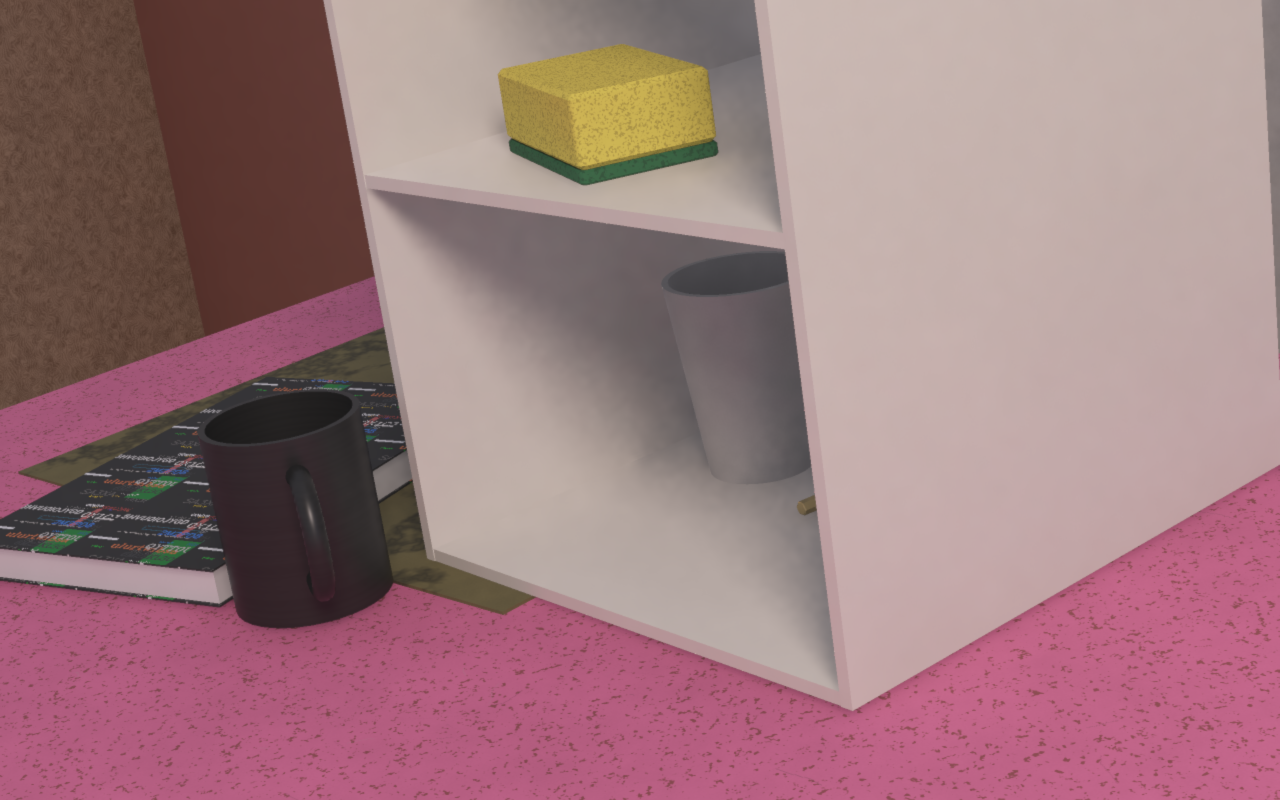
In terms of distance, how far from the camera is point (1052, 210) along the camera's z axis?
826 mm

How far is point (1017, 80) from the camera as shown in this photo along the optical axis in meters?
0.801

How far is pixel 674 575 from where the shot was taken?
920mm

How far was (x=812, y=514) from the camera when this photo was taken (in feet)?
3.159

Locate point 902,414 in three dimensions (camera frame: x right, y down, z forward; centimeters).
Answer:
(9.5, 0.5, 78.8)

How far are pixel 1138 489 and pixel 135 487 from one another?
497 mm

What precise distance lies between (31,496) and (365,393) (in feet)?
0.607

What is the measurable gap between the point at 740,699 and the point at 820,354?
14.6 cm

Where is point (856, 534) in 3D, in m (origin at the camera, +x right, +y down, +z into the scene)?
(0.078, 0.048, 0.781)

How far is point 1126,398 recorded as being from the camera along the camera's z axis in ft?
2.872

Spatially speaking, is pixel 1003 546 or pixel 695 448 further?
pixel 695 448

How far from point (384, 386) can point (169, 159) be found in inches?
75.87

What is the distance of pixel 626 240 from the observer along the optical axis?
103.4cm

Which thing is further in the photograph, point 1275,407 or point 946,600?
point 1275,407

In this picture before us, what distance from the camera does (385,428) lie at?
1121 mm

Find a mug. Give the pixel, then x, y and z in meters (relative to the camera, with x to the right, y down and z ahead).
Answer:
(296,507), at (-0.141, 0.044, 0.894)

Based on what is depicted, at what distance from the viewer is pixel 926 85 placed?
0.769m

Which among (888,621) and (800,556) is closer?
(888,621)
